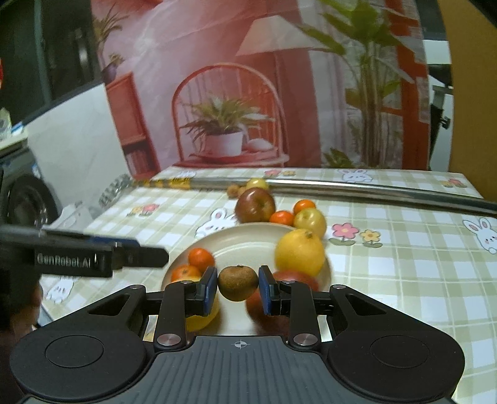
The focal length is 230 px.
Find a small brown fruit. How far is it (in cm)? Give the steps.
Pixel: (237, 282)
Edge pixels: (238, 265), (238, 301)
Size in pixels = 301 - 265 = 36 px
Actual size ≈ 2.1 cm
Distance = focal length × actual size / size in pixels = 230 × 2.1 / 36 = 13.4 cm
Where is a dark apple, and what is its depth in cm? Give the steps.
Pixel: (256, 205)
Edge pixels: (235, 205), (275, 203)
Size in pixels = √((275 - 235)² + (205 - 203)²) = 40 px
Actual size ≈ 6.1 cm
Distance = focal length × actual size / size in pixels = 230 × 6.1 / 40 = 35.1 cm
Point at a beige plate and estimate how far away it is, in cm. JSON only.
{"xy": [249, 244], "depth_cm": 33.3}
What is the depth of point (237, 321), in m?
0.231
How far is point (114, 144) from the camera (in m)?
1.279
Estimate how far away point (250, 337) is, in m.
0.061
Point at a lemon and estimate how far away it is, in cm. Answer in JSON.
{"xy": [299, 250], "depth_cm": 22.8}
